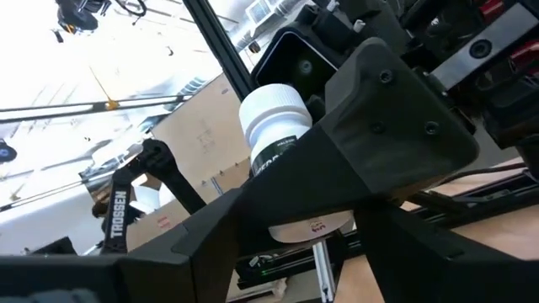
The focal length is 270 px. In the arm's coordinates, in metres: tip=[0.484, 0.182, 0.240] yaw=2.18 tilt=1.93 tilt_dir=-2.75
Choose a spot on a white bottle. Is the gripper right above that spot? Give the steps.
White bottle: pixel (275, 120)
Spot straight below the gripper: (309, 220)
Offset right in the image ≈ 0.010 m, ignoring height (the point only appears left of the landing spot because of the viewpoint)
Offset up in the image ≈ 0.014 m
Image right, in the arm's axes = (cos(yaw), sin(yaw)) = (cos(2.18), sin(2.18)) = (-0.572, 0.820)
Image up, in the arm's axes = (-sin(yaw), cos(yaw)) = (-0.820, -0.572)
Move = offset right · image right + offset up · image up = 0.010 · (-0.572, 0.820) + 0.014 · (-0.820, -0.572) = (-0.017, 0.000) m
New position = tip + move = (0.484, 0.182) + (-0.017, 0.000) = (0.467, 0.182) m
Distance to move = √((-0.017)² + 0.000²) = 0.017 m
Lined up (within 0.02 m)? 0.017 < 0.02, so yes
